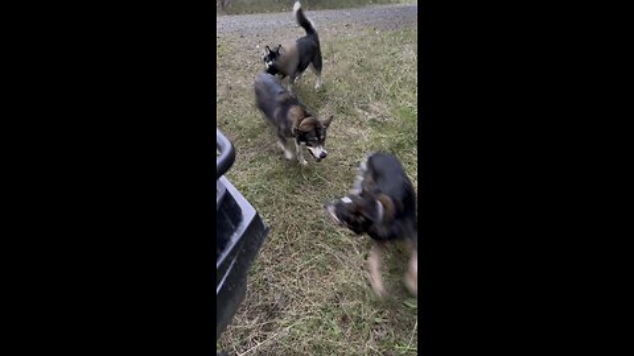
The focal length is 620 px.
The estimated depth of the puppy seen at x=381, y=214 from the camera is 105.3 inches.
